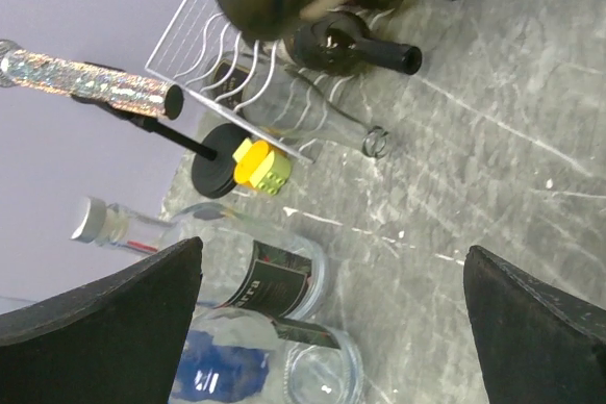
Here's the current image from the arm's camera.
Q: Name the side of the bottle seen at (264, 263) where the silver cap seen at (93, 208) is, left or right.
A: Left
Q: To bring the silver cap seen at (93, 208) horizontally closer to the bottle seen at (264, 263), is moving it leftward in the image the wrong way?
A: Yes
